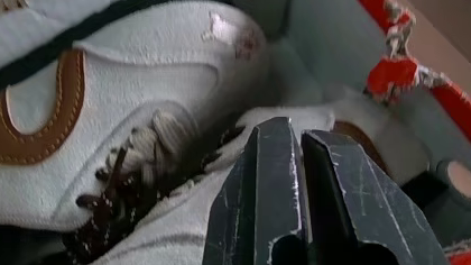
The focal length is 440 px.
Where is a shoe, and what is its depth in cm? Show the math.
Position in the image: (140, 88)
Opposite edges: (37, 72), (111, 193)
Apparent size = sqrt((111 - 37)^2 + (193 - 72)^2) = 142 px
Real size ≈ 4.7 cm
Depth = focal length * real size / apparent size = 440 * 4.7 / 142 = 14.6 cm
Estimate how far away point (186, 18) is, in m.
0.162
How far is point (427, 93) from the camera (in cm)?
15.5
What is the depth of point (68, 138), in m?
0.142
